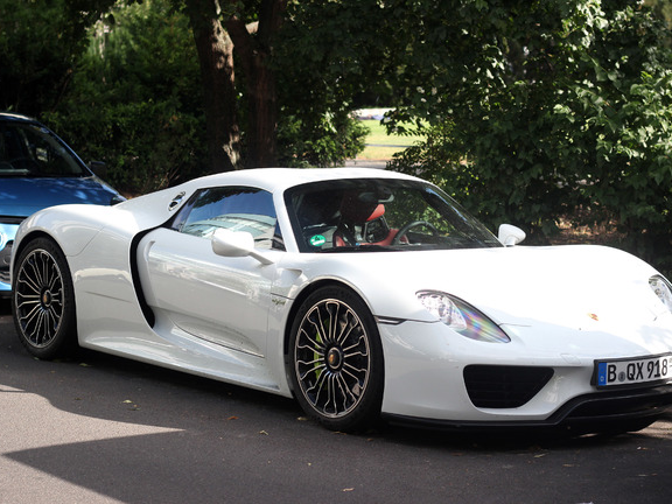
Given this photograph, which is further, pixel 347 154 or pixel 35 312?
pixel 347 154

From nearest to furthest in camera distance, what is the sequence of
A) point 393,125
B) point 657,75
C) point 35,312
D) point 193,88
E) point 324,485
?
point 324,485
point 35,312
point 657,75
point 393,125
point 193,88

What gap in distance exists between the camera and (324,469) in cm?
516

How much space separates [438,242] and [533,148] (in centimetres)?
393

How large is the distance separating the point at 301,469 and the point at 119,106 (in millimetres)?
13521

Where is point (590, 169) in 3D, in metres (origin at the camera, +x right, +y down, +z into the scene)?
(2.31, -0.75, 10.03)

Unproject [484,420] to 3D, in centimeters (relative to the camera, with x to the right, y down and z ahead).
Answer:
(72, 81, 535)

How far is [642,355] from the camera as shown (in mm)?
5423

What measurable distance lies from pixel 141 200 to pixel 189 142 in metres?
10.7

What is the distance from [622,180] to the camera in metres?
10.1

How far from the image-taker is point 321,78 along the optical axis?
1256cm

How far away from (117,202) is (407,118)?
330cm

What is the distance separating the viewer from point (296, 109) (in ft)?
46.7

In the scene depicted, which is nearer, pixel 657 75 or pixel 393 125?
pixel 657 75

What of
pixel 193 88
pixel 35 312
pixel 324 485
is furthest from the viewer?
pixel 193 88

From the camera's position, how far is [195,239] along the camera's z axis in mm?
6897

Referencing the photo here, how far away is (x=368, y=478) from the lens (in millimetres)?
4995

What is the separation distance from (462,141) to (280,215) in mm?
4534

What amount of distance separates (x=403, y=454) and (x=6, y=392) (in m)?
2.70

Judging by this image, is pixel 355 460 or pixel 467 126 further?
pixel 467 126

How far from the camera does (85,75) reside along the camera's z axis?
19.0 m

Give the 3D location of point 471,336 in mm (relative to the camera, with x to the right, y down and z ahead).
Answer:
(657, 409, 5351)

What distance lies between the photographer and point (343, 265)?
582cm
